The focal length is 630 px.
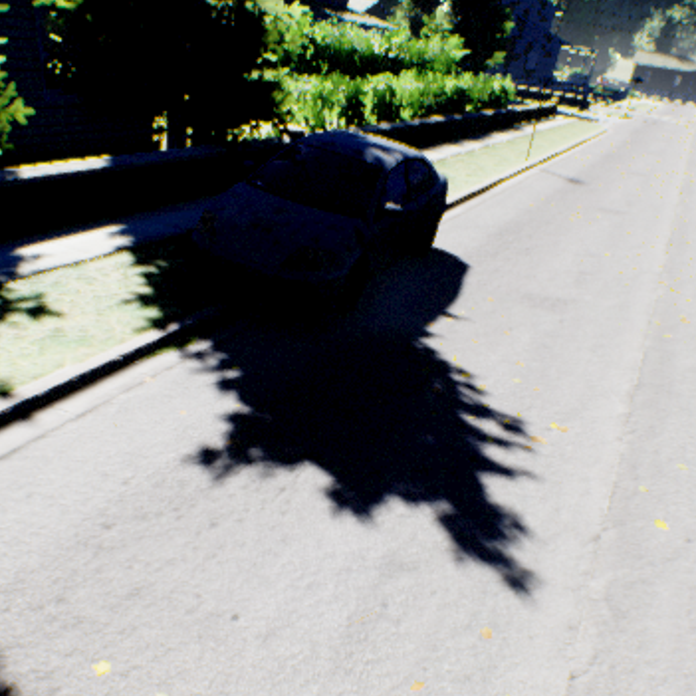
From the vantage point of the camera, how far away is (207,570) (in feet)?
12.4

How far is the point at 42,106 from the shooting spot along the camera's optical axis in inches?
522

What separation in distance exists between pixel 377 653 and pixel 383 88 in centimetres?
1807

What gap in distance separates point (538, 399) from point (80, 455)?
4254mm

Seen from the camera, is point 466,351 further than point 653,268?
No

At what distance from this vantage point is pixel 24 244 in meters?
8.30

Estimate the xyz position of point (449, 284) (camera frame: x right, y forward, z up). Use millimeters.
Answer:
(1462, 9294, 863)

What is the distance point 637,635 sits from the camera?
3666 millimetres

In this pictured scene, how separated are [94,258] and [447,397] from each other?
191 inches

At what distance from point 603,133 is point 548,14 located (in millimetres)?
52128

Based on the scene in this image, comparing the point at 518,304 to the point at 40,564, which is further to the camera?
the point at 518,304

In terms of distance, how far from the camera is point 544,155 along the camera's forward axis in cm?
2292

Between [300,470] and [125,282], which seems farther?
[125,282]

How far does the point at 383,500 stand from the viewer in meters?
4.58

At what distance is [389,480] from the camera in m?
4.81

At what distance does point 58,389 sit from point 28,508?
4.80 feet

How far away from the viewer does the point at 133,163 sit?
10203 mm

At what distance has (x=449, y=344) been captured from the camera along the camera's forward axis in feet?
24.1

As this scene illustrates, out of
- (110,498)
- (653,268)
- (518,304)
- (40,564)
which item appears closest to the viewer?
(40,564)

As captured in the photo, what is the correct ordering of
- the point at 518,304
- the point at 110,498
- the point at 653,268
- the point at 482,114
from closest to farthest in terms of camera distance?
the point at 110,498 → the point at 518,304 → the point at 653,268 → the point at 482,114

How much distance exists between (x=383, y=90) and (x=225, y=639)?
18.1 metres

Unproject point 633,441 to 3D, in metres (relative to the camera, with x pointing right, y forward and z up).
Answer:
(2.66, 5.81, -0.89)

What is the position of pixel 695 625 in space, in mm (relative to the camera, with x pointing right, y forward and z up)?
(2191, 3793, -1760)
